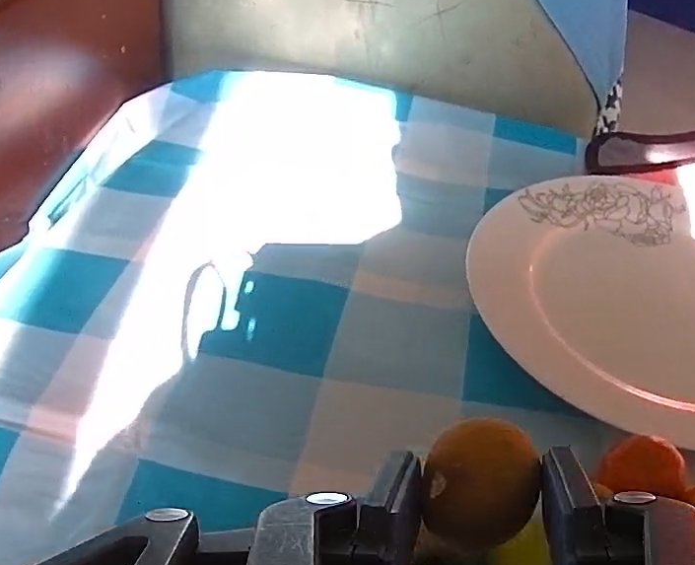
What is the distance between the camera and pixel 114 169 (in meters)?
0.419

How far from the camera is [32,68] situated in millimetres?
351

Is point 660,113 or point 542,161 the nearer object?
point 542,161

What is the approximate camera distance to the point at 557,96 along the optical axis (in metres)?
0.467

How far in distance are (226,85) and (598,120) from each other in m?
0.260

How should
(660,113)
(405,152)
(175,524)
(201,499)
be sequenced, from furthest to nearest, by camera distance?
(660,113), (405,152), (201,499), (175,524)

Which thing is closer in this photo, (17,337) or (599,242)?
(17,337)

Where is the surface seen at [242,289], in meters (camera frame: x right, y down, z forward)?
(-0.049, 0.003, 0.335)

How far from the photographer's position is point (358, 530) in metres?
0.107

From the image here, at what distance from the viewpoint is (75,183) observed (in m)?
0.404

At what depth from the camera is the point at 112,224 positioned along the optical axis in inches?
14.79

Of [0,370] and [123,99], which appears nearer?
[0,370]

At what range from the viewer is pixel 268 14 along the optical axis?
0.483 m

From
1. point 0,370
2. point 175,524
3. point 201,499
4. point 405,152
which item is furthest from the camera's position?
point 405,152

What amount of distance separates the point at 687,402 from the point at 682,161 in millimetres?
200

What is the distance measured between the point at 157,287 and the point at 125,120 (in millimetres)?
162

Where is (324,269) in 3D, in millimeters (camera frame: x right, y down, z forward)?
(-11, -6, 347)

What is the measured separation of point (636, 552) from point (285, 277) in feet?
0.859

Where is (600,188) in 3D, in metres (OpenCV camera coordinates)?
(0.141, -0.053, 0.393)

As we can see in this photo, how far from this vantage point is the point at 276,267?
348mm

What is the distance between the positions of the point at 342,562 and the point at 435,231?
0.289m

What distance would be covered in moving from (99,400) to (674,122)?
48.78 inches

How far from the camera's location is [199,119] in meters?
0.465
